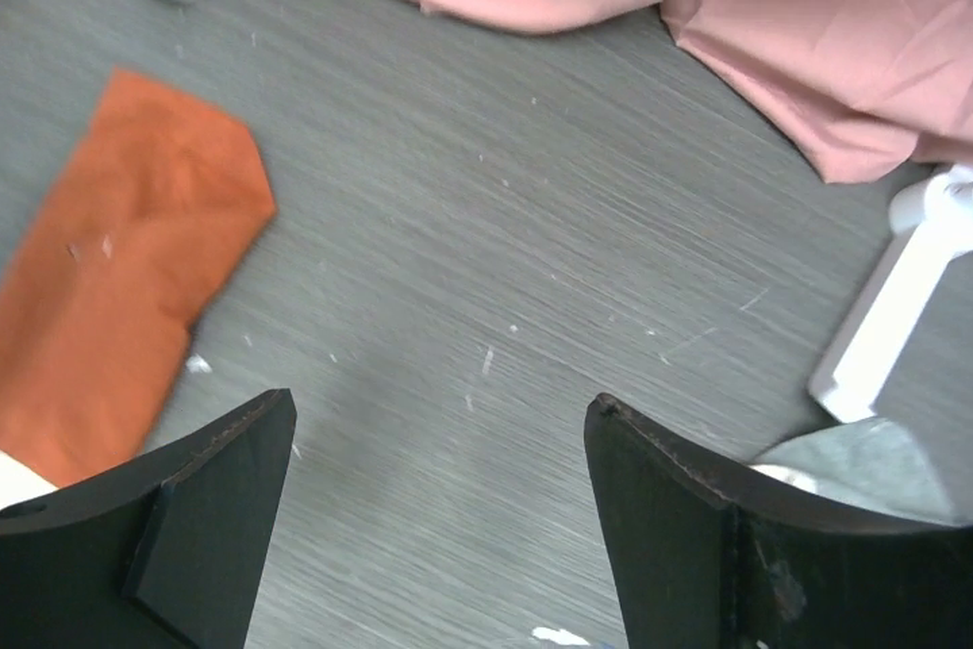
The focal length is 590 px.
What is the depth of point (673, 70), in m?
0.402
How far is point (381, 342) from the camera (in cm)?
31.8
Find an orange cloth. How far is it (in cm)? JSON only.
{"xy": [156, 210], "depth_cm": 29.7}
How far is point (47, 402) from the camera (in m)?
0.268
